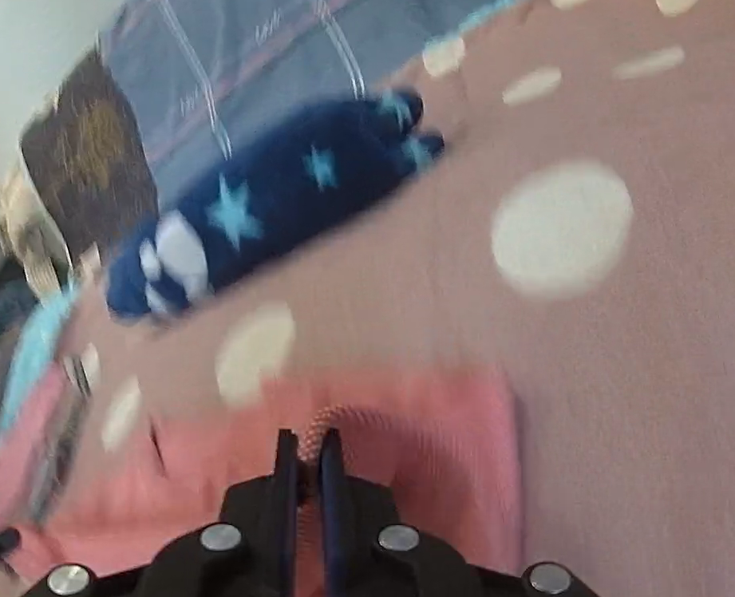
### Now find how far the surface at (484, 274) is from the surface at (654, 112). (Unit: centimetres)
Straight line: 12.4 cm.

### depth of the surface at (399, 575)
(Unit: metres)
0.073 m, roughly.

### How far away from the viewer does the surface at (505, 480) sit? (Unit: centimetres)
Close to 14.4 cm.

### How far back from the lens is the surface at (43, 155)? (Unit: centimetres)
Close to 110.5 cm.

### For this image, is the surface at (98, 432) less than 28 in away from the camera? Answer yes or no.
Yes.

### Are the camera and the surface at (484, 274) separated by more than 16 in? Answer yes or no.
No.

